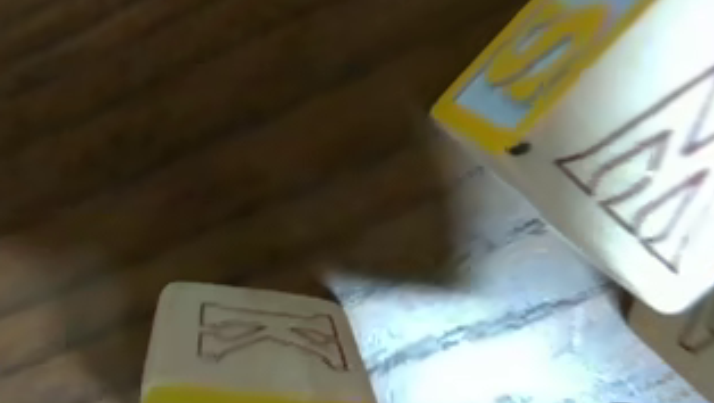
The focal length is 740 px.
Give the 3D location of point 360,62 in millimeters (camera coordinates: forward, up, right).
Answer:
(109, 20, 0)

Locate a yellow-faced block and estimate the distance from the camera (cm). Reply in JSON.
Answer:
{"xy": [649, 117], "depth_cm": 8.5}

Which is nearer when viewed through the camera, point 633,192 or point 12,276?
point 633,192

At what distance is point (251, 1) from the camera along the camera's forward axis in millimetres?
104

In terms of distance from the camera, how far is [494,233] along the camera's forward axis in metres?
0.121

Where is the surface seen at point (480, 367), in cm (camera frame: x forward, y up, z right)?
(12.8, -2.7, 2.0)

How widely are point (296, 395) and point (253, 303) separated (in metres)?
0.023

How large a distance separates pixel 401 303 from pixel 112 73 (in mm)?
58

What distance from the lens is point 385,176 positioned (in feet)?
0.377

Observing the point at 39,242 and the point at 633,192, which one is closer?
the point at 633,192

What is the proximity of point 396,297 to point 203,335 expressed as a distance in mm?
36

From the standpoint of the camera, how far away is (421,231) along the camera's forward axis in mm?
119

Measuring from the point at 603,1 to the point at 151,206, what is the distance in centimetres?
6.7

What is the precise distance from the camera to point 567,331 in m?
0.128

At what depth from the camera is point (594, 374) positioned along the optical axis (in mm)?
131

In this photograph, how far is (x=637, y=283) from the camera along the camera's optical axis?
0.303 ft

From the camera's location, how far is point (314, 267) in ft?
0.385

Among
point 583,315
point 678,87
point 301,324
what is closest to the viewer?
point 678,87
